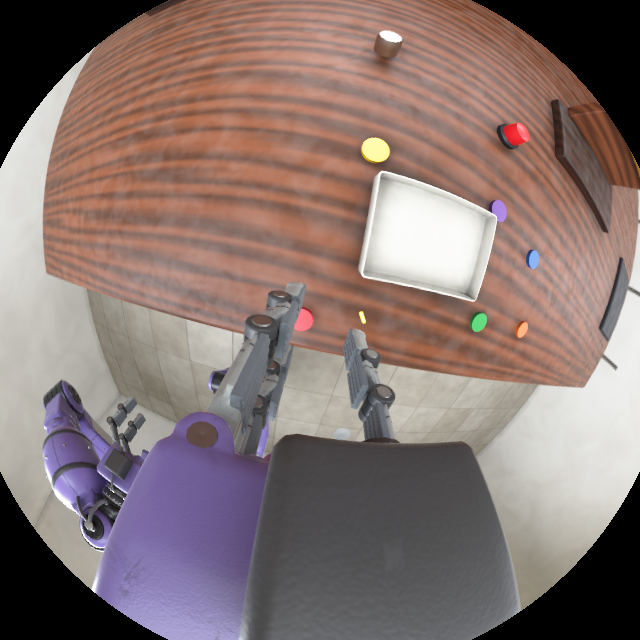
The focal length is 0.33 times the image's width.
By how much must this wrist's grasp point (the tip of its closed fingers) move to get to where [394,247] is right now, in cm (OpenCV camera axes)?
(11.7, -13.4, 15.6)

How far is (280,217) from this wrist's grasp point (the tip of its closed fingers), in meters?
0.237

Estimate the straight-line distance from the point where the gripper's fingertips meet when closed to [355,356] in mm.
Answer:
28

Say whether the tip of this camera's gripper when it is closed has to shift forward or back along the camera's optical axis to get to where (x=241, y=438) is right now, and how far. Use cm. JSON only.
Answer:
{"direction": "back", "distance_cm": 5.8}

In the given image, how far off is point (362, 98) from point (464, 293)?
1.267ft

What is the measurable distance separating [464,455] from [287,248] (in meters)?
0.334

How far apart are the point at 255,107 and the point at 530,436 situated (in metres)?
3.238

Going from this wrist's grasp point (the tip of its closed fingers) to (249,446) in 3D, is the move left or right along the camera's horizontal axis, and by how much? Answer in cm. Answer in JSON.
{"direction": "left", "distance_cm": 3.5}

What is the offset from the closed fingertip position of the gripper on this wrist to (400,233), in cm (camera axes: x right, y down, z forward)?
(12.5, -15.5, 14.6)

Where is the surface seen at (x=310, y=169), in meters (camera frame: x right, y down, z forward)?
(-0.014, -0.225, 0.264)

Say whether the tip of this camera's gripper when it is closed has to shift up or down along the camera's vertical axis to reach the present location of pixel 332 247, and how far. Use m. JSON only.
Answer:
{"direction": "up", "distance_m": 0.132}

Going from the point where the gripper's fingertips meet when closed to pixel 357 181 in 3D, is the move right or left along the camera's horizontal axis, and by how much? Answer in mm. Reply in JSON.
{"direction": "right", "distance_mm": 55}

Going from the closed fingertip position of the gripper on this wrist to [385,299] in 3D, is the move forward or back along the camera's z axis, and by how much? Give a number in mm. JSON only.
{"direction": "forward", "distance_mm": 198}

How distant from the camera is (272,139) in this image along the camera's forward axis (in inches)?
9.48

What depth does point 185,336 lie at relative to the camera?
4.211 ft

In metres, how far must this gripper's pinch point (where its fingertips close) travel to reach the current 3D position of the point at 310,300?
0.211

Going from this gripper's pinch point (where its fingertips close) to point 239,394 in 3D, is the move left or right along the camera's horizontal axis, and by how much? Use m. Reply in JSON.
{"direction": "left", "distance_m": 0.023}

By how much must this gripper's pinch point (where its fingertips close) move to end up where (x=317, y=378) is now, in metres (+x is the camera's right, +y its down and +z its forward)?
(-0.017, 0.368, 1.226)

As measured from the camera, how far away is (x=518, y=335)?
36.0cm

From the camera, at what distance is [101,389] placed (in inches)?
55.57
